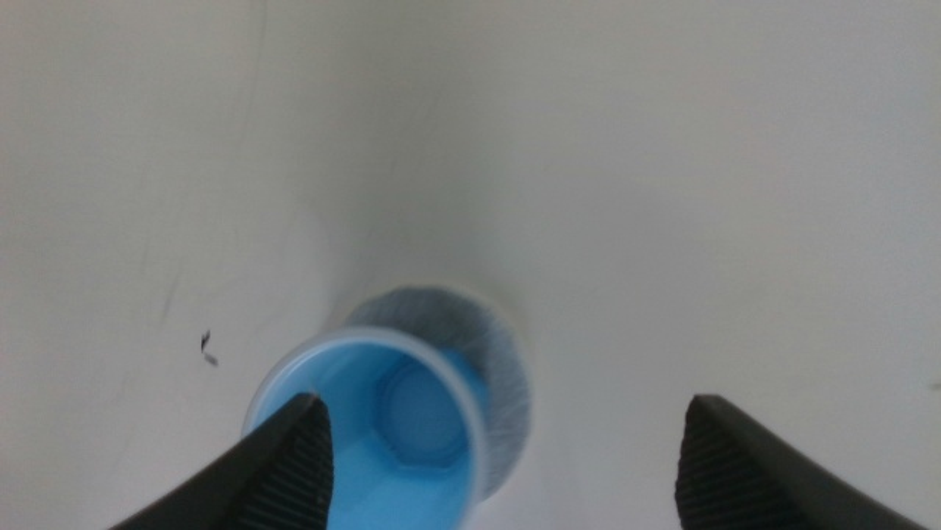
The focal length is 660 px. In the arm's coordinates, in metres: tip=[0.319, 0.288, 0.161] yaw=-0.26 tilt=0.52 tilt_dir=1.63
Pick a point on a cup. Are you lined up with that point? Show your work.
Cup: pixel (385, 427)
Where the gripper would land: (551, 403)
Gap right in the image ≈ -0.064 m
Gap up in the image ≈ -0.011 m
Image right, in the arm's axes = (cos(yaw), sin(yaw)) = (cos(-0.26), sin(-0.26)) = (0.966, -0.257)
Image up, in the arm's axes = (-sin(yaw), cos(yaw)) = (0.257, 0.966)
Move = gap right × image right + gap up × image up = -0.064 × (0.966, -0.257) + (-0.011) × (0.257, 0.966) = (-0.065, 0.006) m
Goal = tip + move = (0.319, 0.288) + (-0.065, 0.006) = (0.254, 0.294) m
Distance to move = √((-0.065)² + 0.006²) = 0.065 m
Lined up (within 0.02 m)? 0.065 ≥ 0.02, so no
